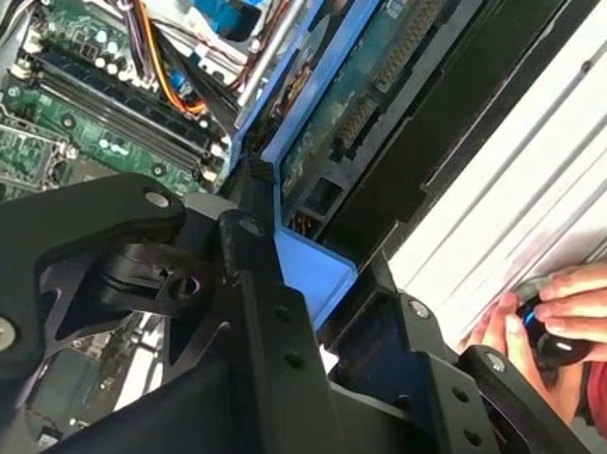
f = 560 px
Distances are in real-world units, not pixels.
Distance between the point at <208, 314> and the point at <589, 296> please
42.0 centimetres
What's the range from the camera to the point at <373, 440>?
8.2 centimetres
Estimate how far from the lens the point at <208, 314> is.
10.1 centimetres
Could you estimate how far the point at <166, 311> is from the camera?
10.6 centimetres
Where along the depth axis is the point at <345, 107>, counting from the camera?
12.2 centimetres
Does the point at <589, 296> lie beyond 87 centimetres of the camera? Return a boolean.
false
